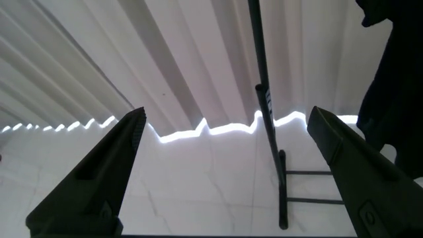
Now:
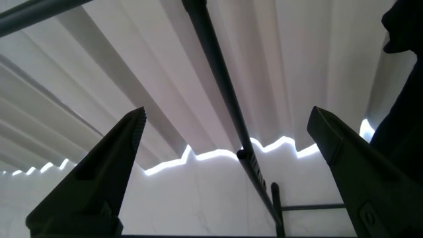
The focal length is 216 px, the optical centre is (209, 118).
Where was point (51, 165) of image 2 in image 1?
[78, 124]
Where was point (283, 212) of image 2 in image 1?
[287, 175]
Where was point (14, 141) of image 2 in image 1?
[50, 96]
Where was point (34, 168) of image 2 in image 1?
[62, 126]
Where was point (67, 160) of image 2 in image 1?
[93, 120]
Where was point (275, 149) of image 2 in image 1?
[286, 123]
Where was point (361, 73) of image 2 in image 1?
[375, 46]
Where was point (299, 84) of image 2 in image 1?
[315, 54]
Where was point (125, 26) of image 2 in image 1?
out of view
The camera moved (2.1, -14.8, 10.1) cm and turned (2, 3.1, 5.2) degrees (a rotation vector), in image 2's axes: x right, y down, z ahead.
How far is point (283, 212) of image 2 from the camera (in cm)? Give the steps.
In image 1: (287, 175)
Lens distortion: small
Without the rotation = (287, 175) rotated by (-2, -3.1, -5.2) degrees = (280, 175)
Shift in y = 175 - 212 = -37 px
Pixels from centre = 175 - 118 = 57 px
Depth = (focal length * move down - pixels from centre * move ahead) / shift = (216 * (-14.8) - 57 * 10.1) / (-37) = (-3196.8 - 575.7) / (-37) = -3772.5 / (-37) = 102.0 cm
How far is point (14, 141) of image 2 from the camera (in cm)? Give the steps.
In image 1: (50, 96)
Lens distortion: small
Without the rotation = (50, 96) rotated by (-2, -3.1, -5.2) degrees = (30, 118)
Shift in y = 118 - 141 = -23 px
Pixels from centre = 118 - 118 = 0 px
Depth = (focal length * move down - pixels from centre * move ahead) / shift = (216 * (-14.8) - 0 * 10.1) / (-23) = (-3196.8 - 0) / (-23) = -3196.8 / (-23) = 139.0 cm
